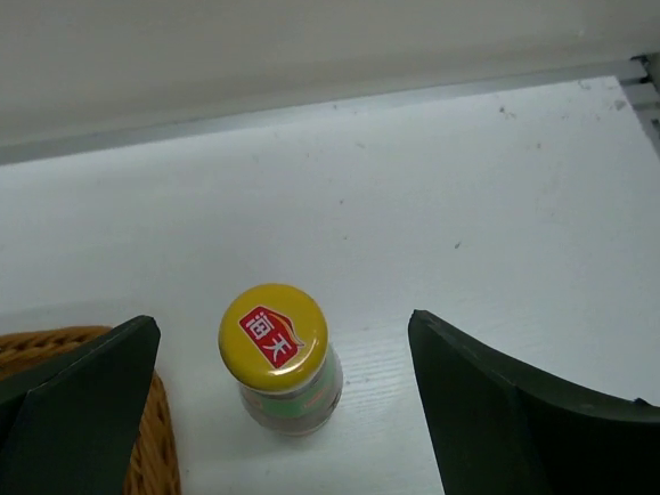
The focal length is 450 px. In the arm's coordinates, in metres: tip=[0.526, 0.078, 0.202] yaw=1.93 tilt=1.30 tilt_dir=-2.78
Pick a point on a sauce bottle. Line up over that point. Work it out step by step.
Sauce bottle: at (278, 359)
Going straight down, the gripper lands at: (282, 324)
Error right in the picture: about 0.000 m
Error up in the picture: about -0.015 m
Picture right, in the arm's axes = (cos(yaw), sin(yaw)) = (cos(1.93), sin(1.93)) = (-0.352, 0.936)
Picture up, in the arm's axes = (-sin(yaw), cos(yaw)) = (-0.936, -0.352)
Move = error right * picture right + error up * picture up = 0.000 * (-0.352, 0.936) + (-0.015) * (-0.936, -0.352) = (0.014, 0.005) m
New position = tip + move = (0.526, 0.078) + (0.014, 0.005) = (0.540, 0.083) m
Length of the move = sqrt(0.014^2 + 0.005^2) = 0.015 m
Lined up already (within 0.02 m)? 0.015 < 0.02, so yes
